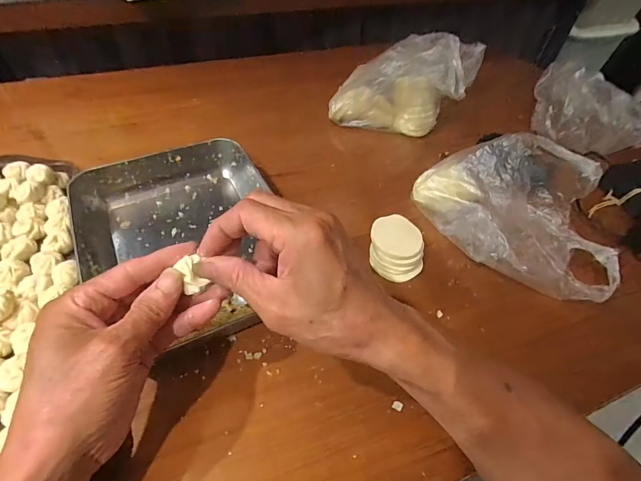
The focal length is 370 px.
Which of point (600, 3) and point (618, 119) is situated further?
point (600, 3)

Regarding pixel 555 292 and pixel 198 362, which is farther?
pixel 555 292

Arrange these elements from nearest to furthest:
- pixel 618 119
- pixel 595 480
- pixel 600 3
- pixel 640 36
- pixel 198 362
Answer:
pixel 595 480, pixel 198 362, pixel 618 119, pixel 600 3, pixel 640 36

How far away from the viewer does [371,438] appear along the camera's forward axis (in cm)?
30.2

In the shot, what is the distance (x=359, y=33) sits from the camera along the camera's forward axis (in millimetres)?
929

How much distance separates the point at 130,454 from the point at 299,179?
13.90 inches

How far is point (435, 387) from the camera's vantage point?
0.232 meters

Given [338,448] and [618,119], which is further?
[618,119]

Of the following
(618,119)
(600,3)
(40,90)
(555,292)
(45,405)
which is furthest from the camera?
(600,3)

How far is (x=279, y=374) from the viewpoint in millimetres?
327

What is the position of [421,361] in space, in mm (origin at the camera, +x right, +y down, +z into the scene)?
(63, 75, 230)

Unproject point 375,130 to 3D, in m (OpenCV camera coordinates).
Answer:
(0.089, -0.179, 0.603)

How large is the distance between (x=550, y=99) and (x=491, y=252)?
320 mm

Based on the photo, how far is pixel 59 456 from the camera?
0.194 meters

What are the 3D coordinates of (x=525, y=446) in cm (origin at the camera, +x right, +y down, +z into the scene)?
(13.3, 13.4, 24.1)

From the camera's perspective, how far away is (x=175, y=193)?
466 millimetres

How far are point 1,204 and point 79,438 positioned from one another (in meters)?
0.333

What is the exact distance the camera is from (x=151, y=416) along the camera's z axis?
301 mm

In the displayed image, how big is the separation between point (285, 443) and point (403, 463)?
0.094 m

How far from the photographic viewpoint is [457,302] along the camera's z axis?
0.390 m

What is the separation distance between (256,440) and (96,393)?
139 millimetres

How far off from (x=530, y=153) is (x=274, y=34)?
69.9 centimetres

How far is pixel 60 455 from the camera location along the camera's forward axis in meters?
0.194
